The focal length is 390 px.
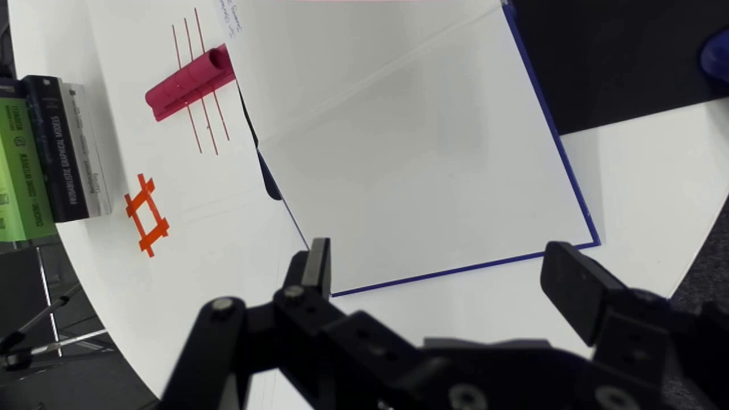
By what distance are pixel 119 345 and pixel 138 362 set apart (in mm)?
67

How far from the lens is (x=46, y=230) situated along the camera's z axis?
64.8 cm

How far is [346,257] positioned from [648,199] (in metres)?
0.25

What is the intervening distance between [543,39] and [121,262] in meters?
0.77

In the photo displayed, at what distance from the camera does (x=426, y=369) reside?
0.08 metres

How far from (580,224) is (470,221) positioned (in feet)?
0.25

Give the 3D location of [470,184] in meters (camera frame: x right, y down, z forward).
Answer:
(0.088, -0.015, 0.307)

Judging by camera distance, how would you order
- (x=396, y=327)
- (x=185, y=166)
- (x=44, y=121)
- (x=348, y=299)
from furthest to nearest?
(x=44, y=121), (x=185, y=166), (x=348, y=299), (x=396, y=327)

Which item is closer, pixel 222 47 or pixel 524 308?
pixel 524 308

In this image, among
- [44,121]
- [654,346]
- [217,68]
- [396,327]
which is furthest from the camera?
[44,121]

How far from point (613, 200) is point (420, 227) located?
0.14 m

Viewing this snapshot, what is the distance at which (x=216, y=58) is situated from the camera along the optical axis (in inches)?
17.81

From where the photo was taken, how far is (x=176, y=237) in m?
0.60

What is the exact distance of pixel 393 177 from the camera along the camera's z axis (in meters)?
0.34

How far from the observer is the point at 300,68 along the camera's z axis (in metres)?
0.36

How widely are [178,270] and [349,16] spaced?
0.48m

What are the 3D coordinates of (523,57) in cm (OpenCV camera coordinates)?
(10.9, -9.8, 25.9)

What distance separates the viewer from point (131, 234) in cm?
68.7

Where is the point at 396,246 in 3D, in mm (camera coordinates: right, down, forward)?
(35, 39, 360)

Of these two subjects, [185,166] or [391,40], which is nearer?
[391,40]

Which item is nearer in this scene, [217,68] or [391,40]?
[391,40]

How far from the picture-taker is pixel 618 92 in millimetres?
256

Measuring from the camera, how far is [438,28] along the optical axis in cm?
28.2
